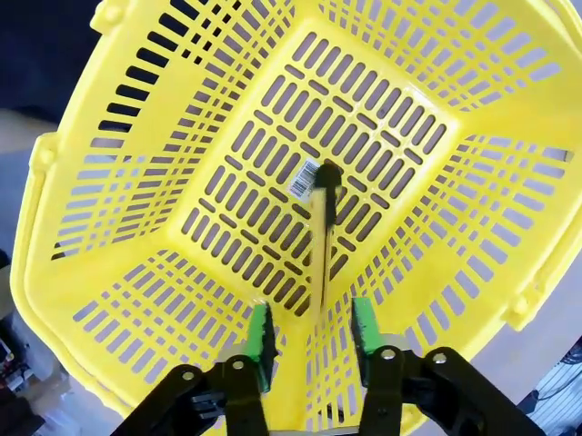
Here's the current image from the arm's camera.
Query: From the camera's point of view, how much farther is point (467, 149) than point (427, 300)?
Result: 6.0 cm.
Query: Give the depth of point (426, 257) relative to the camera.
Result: 22.8 cm.
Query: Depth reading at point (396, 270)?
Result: 26.0 cm.
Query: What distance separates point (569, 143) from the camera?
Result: 13.4 cm.
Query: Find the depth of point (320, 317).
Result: 33.6 cm.
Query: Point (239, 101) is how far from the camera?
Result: 30.1 cm.
